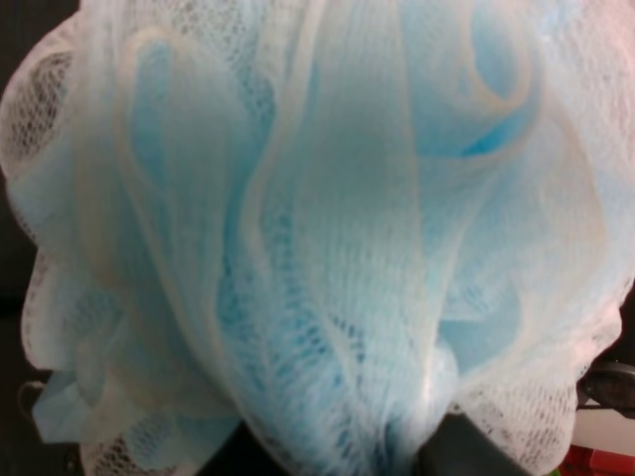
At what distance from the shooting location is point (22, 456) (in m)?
0.280

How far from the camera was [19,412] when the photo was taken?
280 mm
